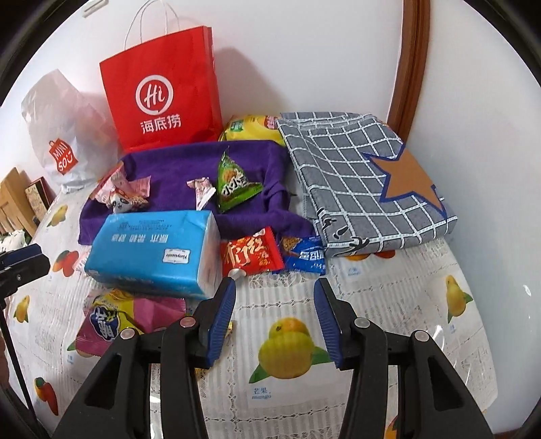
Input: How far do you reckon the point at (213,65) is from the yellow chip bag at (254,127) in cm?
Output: 16.9
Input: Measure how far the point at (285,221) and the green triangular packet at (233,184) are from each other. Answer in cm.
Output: 9.3
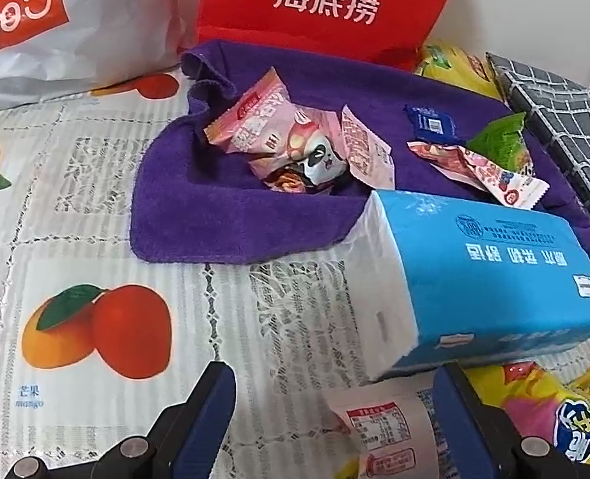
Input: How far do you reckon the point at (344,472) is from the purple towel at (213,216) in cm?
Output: 14.2
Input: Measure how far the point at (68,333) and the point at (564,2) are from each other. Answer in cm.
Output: 72.2
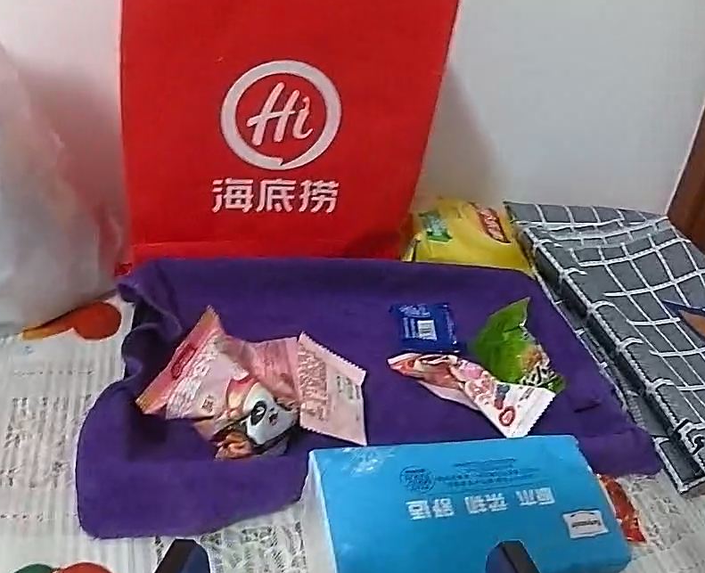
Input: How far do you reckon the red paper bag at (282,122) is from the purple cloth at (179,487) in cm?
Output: 26.1
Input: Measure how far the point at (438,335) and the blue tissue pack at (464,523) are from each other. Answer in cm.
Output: 20.4
